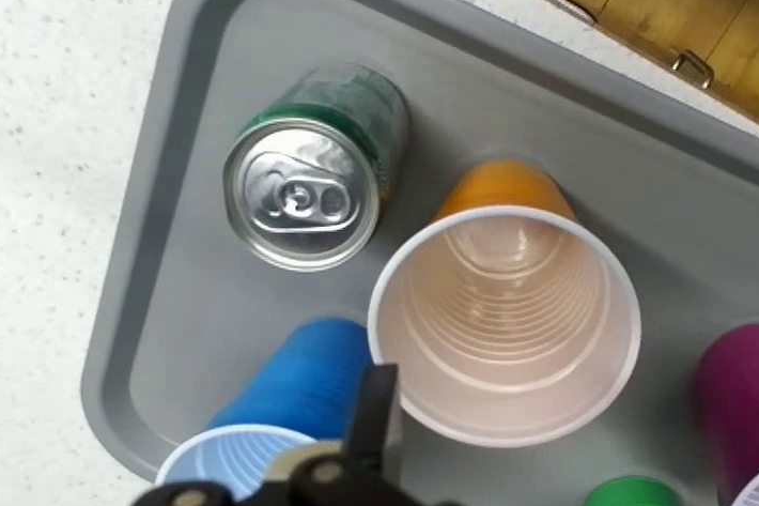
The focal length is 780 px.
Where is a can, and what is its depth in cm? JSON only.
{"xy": [315, 155], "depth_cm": 25.8}
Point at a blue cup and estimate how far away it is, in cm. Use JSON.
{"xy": [297, 396], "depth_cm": 31.9}
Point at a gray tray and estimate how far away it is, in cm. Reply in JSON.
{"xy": [748, 239], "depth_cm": 37.2}
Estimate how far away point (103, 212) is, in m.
0.386
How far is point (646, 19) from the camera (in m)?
1.154
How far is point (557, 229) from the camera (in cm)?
36.6
